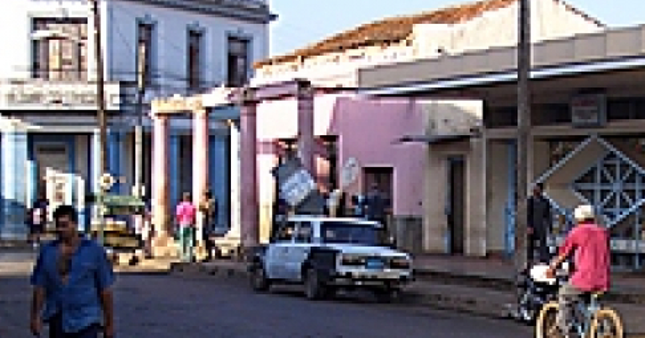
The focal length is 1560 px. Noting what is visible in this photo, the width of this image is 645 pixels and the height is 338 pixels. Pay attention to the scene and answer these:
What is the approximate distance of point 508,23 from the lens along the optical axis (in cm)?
4407

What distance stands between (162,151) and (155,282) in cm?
1357

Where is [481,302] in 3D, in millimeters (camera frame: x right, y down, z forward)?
(2621, 2216, 25707)

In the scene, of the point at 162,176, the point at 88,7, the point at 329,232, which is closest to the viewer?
the point at 329,232

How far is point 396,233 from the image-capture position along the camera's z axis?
38.8 metres

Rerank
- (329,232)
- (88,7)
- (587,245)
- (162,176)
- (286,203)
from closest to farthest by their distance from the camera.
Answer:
1. (587,245)
2. (329,232)
3. (286,203)
4. (162,176)
5. (88,7)

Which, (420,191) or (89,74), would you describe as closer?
(420,191)

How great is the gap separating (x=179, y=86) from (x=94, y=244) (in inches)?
1889

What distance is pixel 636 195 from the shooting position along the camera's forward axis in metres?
30.6

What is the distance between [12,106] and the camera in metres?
57.1

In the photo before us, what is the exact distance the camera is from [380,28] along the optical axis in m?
49.8

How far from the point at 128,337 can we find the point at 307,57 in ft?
97.1

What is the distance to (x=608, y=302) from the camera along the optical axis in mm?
25675

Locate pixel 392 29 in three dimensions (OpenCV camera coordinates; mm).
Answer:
(2132, -4241, 47850)

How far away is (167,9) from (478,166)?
86.0 feet

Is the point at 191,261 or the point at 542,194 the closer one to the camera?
the point at 542,194

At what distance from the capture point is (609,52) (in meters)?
27.1

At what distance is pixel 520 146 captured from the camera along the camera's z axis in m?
24.6

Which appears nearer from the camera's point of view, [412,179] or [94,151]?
[412,179]

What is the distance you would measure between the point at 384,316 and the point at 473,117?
14289mm

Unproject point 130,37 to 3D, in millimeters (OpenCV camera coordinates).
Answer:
(-6971, -4780, 58086)

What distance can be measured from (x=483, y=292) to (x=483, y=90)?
6735 millimetres

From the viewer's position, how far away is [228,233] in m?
50.4
